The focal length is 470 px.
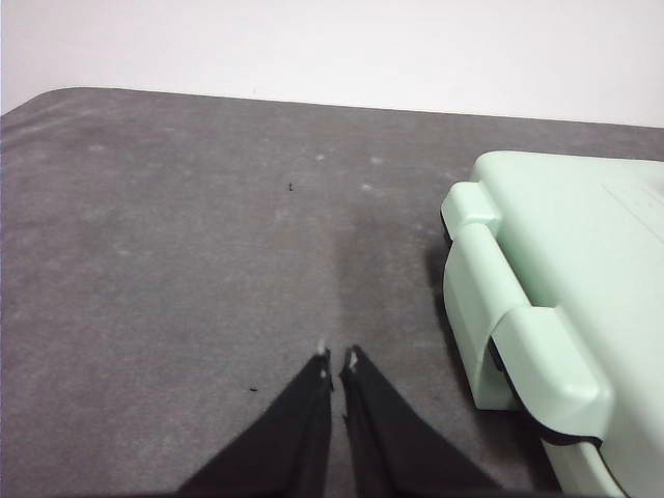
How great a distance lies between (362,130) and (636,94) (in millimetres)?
418

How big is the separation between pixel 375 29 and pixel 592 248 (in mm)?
507

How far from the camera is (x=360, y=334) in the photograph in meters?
0.30

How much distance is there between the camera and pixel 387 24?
635 millimetres

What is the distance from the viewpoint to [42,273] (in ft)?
1.05

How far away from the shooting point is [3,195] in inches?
15.84

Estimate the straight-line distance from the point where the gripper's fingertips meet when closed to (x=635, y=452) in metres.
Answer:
0.11

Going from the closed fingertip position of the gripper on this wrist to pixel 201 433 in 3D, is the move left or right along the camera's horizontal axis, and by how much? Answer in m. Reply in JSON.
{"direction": "left", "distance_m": 0.068}

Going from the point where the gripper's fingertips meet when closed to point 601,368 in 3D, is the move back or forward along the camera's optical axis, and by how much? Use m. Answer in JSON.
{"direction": "forward", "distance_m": 0.053}

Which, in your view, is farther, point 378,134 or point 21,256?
point 378,134

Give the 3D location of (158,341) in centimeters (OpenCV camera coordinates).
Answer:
(-10.7, 5.4, 27.8)

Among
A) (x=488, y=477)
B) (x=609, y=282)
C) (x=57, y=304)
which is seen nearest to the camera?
(x=488, y=477)

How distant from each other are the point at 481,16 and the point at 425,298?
476 millimetres

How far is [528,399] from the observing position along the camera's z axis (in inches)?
7.32

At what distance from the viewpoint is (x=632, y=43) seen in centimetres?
65.0

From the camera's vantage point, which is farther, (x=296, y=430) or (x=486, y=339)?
(x=486, y=339)

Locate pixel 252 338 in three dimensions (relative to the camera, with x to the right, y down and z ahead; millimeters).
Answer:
(-53, 54, 286)

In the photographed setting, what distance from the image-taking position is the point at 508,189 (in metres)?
0.29

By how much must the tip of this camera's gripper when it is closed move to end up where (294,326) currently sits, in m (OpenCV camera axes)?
(-0.030, 0.019, 0.175)

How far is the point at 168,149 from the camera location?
51.1cm

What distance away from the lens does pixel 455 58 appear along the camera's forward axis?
2.169 feet

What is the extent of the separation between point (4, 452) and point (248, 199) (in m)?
0.27

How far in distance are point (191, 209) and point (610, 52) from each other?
61.3 centimetres

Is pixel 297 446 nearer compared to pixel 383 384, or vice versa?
pixel 297 446

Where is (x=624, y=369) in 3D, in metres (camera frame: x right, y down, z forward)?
(0.103, 0.044, 0.172)

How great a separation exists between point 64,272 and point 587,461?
32.4 cm

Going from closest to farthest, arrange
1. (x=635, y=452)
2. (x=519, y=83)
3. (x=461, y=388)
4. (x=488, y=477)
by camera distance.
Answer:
(x=488, y=477) → (x=635, y=452) → (x=461, y=388) → (x=519, y=83)
